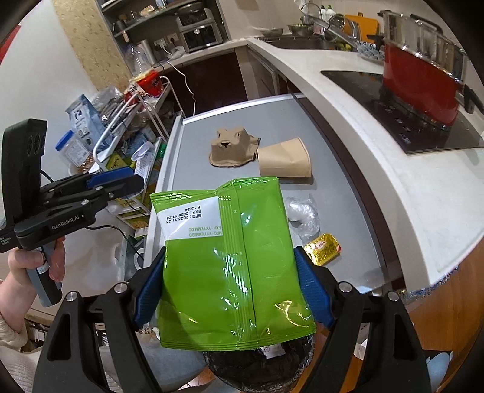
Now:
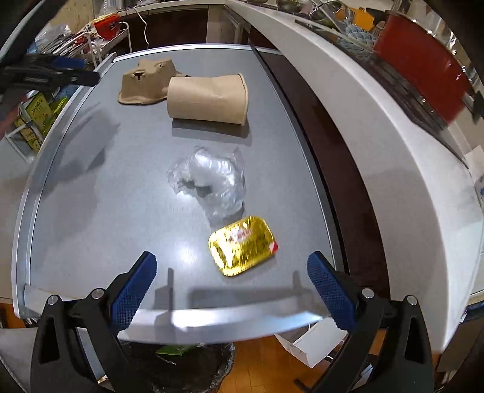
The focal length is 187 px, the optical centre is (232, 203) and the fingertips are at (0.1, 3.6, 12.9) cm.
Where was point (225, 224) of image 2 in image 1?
[311, 240]
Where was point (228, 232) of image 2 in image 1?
[314, 244]
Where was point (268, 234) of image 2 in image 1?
[335, 242]
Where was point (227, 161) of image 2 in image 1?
[307, 205]
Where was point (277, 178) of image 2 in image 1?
[336, 207]
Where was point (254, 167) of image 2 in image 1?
[321, 203]
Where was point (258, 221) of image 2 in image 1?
[329, 235]
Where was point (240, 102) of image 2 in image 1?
[306, 164]
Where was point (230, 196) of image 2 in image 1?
[312, 224]
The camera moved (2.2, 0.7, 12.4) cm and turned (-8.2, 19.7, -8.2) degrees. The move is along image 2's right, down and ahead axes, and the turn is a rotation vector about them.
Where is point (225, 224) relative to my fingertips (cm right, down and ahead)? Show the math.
In image 1: (311, 240)
Lens distortion: too large to triangulate
Estimated depth ≈ 15.8 cm
Right of the camera = (x − centre x) × depth ÷ focal length = (225 − 232) × 15.8 ÷ 187 = -0.6 cm
Down from the camera = (y − centre y) × depth ÷ focal length = (224 − 203) × 15.8 ÷ 187 = 1.8 cm
Offset = (right, down, depth) − fingertips = (-0.6, 1.8, 15.8) − (0.1, 3.6, 12.9) = (-0.7, -1.8, 2.9) cm
Between the fingers? no
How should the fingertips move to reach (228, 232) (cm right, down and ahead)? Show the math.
In image 1: (314, 244)
Lens distortion: too large to triangulate
Estimated depth ≈ 13.9 cm
Right of the camera = (x − centre x) × depth ÷ focal length = (228 − 232) × 13.9 ÷ 187 = -0.3 cm
Down from the camera = (y − centre y) × depth ÷ focal length = (232 − 203) × 13.9 ÷ 187 = 2.2 cm
Offset = (right, down, depth) − fingertips = (-0.3, 2.2, 13.9) − (0.1, 3.6, 12.9) = (-0.4, -1.4, 1.0) cm
Between the fingers? maybe
